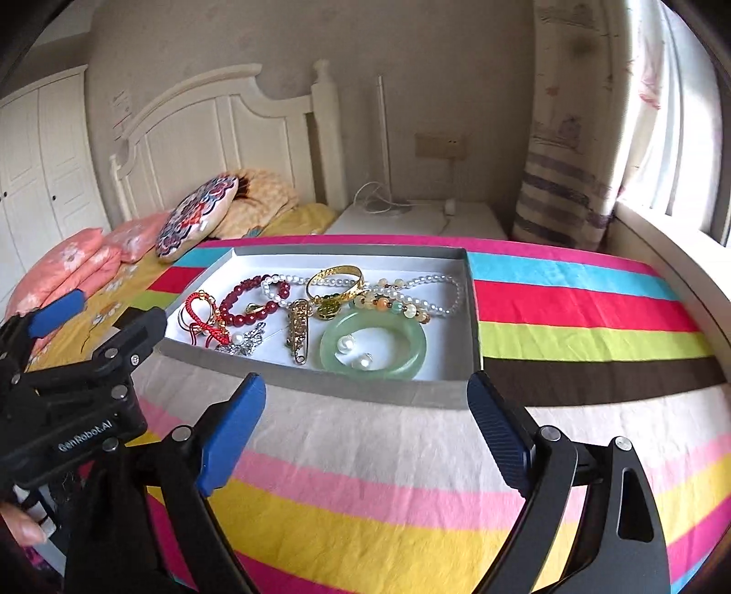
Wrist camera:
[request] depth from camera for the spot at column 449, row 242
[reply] 35.9 cm
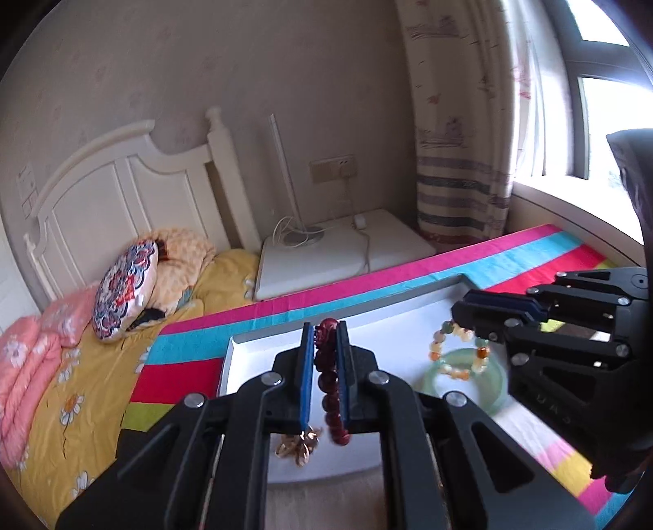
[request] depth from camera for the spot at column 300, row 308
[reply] 33.9 cm
